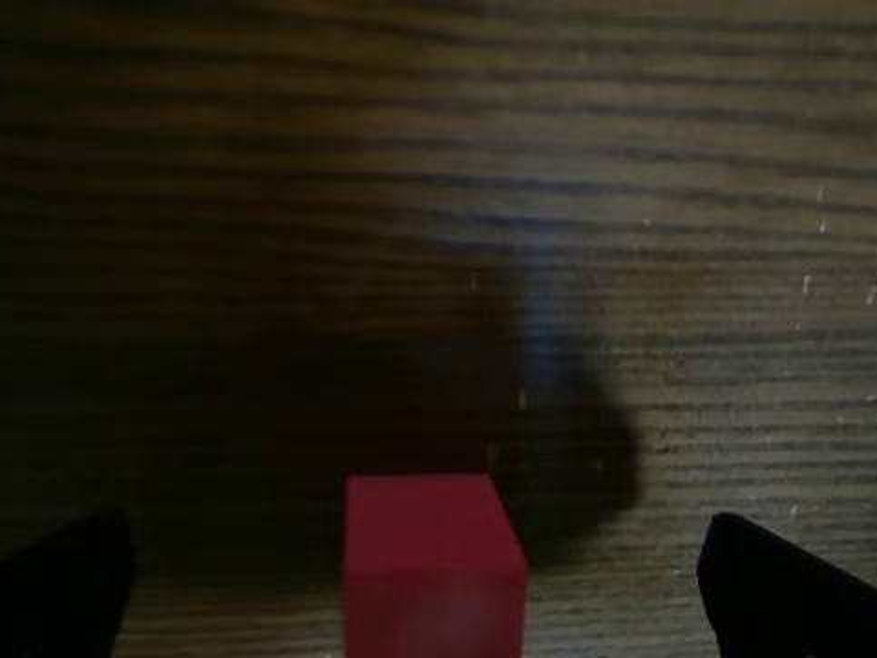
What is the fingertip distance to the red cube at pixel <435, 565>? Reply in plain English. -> Straight-line range from the fingertips to the red cube at pixel <435, 565>: 18 mm.
